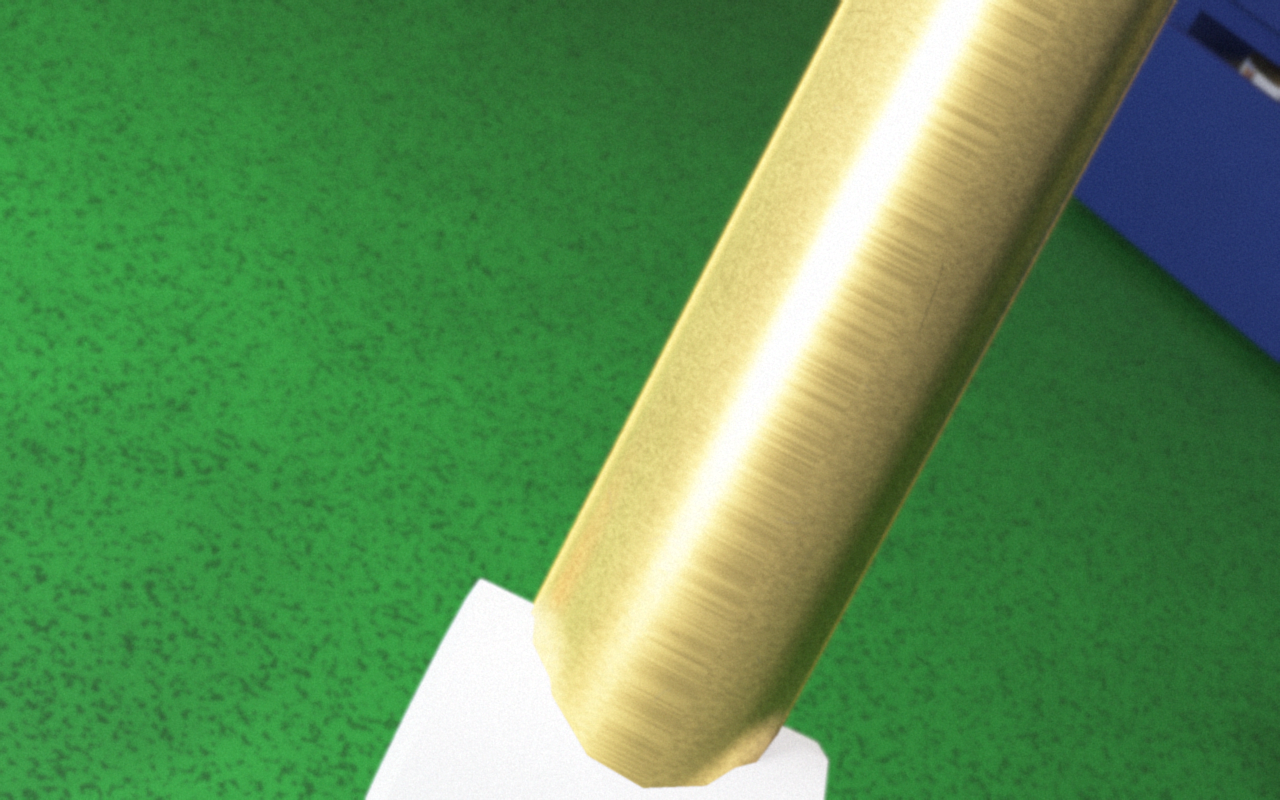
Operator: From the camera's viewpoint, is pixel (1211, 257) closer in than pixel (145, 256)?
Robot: Nope.
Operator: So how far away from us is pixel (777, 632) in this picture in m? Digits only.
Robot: 0.339
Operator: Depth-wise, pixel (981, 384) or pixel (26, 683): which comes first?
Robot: pixel (26, 683)
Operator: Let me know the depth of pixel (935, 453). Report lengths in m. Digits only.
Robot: 1.005
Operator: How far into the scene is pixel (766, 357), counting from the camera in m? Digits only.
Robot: 0.330
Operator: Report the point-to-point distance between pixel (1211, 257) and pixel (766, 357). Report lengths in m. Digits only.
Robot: 1.001
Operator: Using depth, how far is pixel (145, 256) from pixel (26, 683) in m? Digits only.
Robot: 0.254
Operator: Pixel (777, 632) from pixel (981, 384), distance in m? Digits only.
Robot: 0.767
